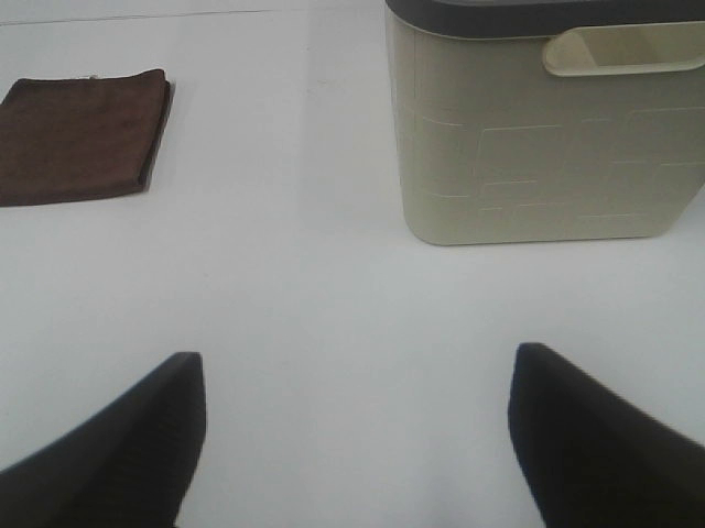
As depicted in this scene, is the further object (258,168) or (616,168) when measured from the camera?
(258,168)

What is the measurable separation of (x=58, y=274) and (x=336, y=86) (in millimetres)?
317

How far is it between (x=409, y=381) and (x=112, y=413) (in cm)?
29.1

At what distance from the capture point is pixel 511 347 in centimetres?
37.7

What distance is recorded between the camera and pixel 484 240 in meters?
0.425

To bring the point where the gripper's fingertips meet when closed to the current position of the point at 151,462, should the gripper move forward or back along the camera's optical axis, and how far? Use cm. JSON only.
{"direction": "back", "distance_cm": 2.9}

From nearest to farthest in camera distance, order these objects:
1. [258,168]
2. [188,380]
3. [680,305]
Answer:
1. [188,380]
2. [680,305]
3. [258,168]

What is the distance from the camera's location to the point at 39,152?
50.6cm

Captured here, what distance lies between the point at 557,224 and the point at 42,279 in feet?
1.296

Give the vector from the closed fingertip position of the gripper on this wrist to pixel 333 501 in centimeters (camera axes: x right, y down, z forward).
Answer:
(-1.1, 11.6, 20.0)

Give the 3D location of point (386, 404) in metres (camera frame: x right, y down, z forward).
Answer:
(0.021, 0.103, 0.356)

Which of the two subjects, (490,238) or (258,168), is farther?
(258,168)

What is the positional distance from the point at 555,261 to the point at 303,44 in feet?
1.248

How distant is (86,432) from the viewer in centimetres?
8.5

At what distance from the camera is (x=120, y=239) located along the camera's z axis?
45.5 centimetres

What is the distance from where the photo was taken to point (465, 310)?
39.7 centimetres

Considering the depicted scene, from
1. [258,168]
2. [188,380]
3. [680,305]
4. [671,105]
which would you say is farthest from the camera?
[258,168]

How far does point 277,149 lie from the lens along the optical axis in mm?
518

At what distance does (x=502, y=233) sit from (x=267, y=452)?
22.8 cm

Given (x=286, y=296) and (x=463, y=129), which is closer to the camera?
(x=463, y=129)

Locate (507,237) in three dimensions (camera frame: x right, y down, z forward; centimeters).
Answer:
(11.8, -0.6, 42.1)

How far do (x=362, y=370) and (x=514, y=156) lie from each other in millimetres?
171

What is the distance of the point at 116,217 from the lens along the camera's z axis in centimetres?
47.1

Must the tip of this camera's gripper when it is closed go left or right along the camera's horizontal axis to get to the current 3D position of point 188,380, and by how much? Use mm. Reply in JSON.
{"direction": "left", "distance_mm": 32}

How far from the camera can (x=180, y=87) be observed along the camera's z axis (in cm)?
58.6

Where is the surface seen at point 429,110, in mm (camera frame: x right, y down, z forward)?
(45, -80, 328)

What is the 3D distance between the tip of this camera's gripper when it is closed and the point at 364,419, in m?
0.242
